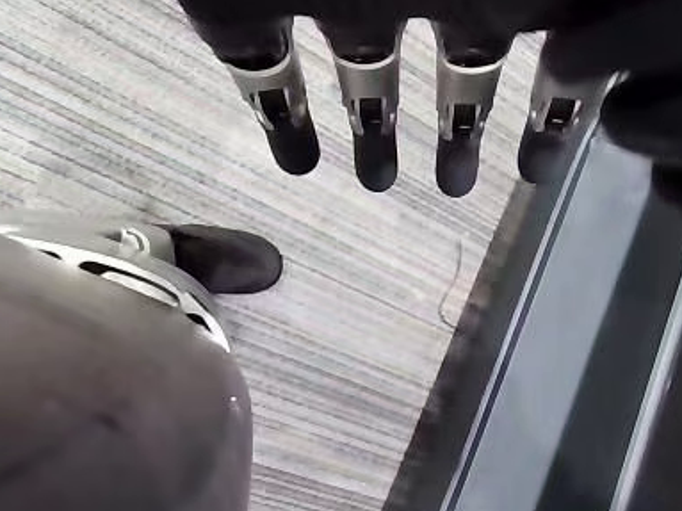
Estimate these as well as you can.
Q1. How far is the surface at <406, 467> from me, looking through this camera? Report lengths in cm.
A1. 61.1 centimeters

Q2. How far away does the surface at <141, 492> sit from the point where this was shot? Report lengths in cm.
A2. 12.7 centimeters

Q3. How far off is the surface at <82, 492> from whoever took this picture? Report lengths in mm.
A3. 113 millimeters

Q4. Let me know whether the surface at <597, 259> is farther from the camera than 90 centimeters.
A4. nope

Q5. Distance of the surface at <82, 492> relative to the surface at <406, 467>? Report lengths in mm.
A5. 552 millimeters

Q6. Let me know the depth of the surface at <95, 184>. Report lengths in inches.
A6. 22.2 inches

